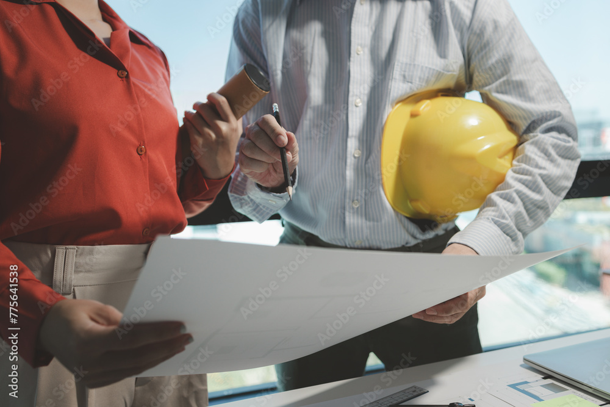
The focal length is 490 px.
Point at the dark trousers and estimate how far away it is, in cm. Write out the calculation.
Position in the image: (385, 338)
Edges: (275, 367), (476, 320)
Span in pixels = sqrt((476 - 275)^2 + (367 - 320)^2) = 206 px
Physical span ≈ 39.6 cm
Depth = focal length * physical span / span in pixels = 490 * 39.6 / 206 = 94.2 cm
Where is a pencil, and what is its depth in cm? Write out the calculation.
Position in the image: (283, 157)
Edges: (274, 103), (290, 199)
Span in pixels = sqrt((290 - 274)^2 + (199 - 103)^2) = 97 px
Physical span ≈ 14.2 cm
Depth = focal length * physical span / span in pixels = 490 * 14.2 / 97 = 71.7 cm
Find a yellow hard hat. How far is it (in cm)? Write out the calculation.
Position in the image: (443, 155)
Edges: (383, 187), (505, 121)
Span in pixels = sqrt((505 - 383)^2 + (187 - 121)^2) = 139 px
Physical span ≈ 22.9 cm
Depth = focal length * physical span / span in pixels = 490 * 22.9 / 139 = 80.7 cm
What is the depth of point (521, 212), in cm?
77.2
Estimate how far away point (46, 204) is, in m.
0.601
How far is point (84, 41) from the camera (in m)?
0.654
